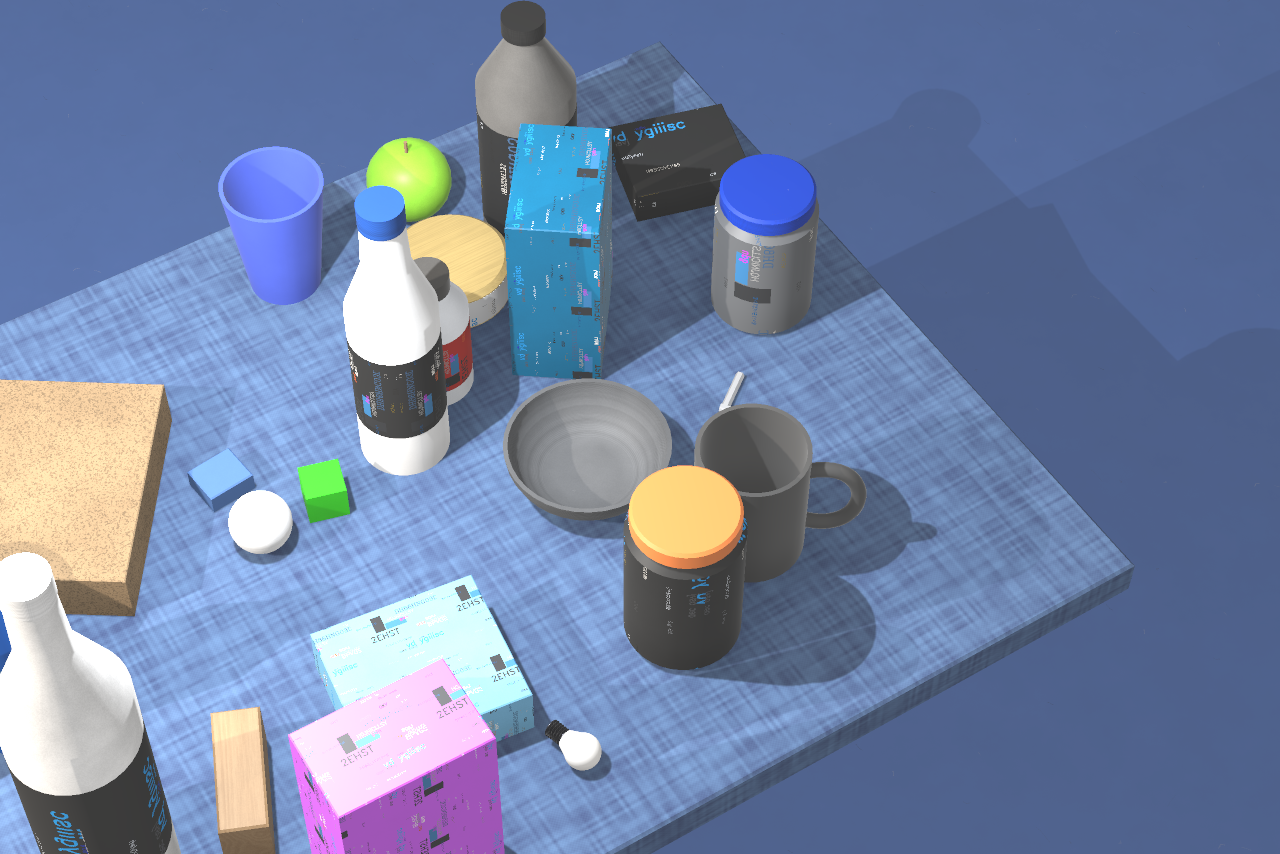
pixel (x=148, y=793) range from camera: 1.39 m
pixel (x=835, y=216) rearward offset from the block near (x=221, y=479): 1.01 m
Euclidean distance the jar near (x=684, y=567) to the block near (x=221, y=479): 0.34 m
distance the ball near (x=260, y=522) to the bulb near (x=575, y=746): 0.26 m
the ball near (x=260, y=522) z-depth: 1.59 m
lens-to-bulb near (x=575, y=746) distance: 1.51 m
